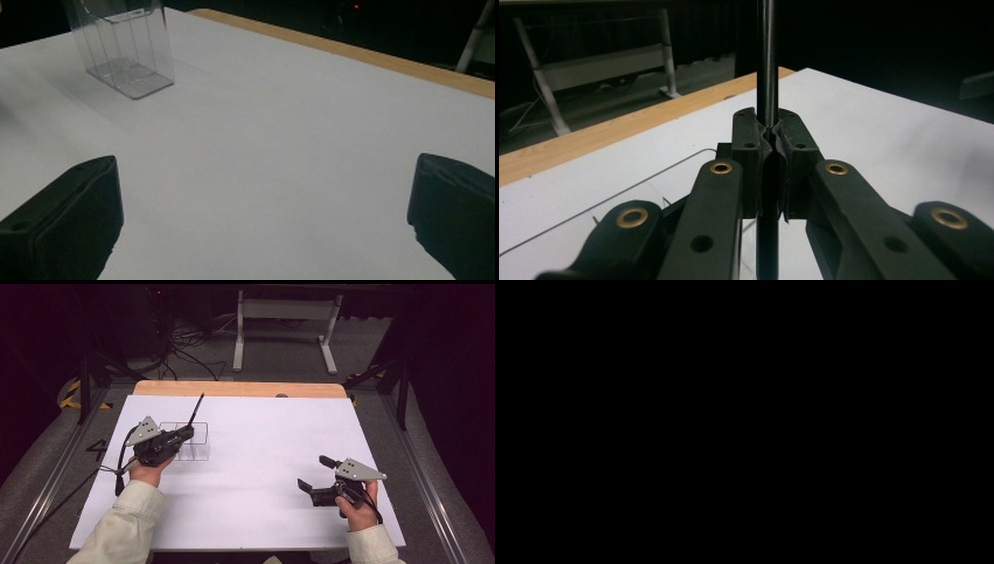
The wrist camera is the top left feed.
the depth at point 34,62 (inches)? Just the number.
17.0
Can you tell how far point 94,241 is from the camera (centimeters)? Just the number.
7.2
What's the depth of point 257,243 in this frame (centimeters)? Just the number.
20.1
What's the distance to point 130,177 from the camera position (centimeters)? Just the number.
24.9
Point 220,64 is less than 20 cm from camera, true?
No
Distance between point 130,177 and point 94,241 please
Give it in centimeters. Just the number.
18.7
